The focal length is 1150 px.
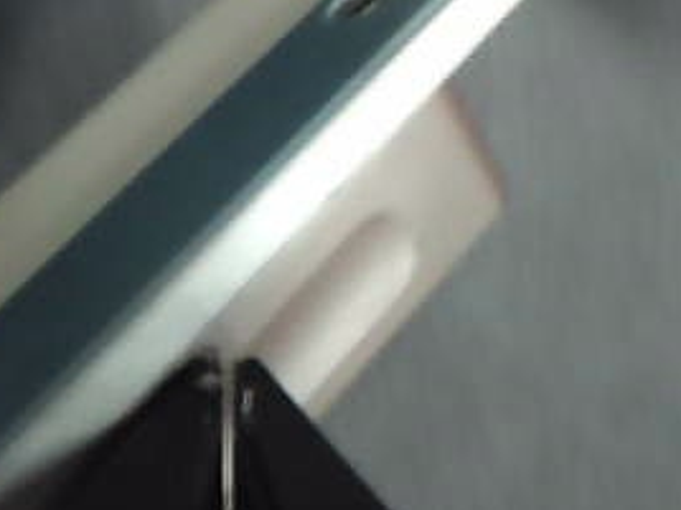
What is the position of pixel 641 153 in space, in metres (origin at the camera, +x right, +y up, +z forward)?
(0.081, 0.028, 0.322)

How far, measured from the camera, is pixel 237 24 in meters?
0.14

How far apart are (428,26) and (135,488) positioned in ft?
0.20

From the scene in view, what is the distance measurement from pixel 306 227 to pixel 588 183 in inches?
7.84

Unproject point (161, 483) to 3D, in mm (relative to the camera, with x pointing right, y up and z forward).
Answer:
(-14, -18, 93)

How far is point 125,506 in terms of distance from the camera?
9.0 cm

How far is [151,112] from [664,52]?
0.753ft

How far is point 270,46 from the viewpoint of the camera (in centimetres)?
13.4

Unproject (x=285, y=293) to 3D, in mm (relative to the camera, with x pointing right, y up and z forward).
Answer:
(-6, -4, 128)

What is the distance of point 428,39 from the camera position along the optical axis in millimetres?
125

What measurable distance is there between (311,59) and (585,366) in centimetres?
19.6

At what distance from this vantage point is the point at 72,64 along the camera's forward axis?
0.27 metres

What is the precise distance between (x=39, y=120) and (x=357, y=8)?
153mm

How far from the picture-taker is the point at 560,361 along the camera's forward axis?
0.30 metres

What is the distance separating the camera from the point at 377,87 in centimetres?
12.1

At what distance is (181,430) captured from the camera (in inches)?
4.02

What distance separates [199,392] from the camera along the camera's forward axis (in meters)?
0.11
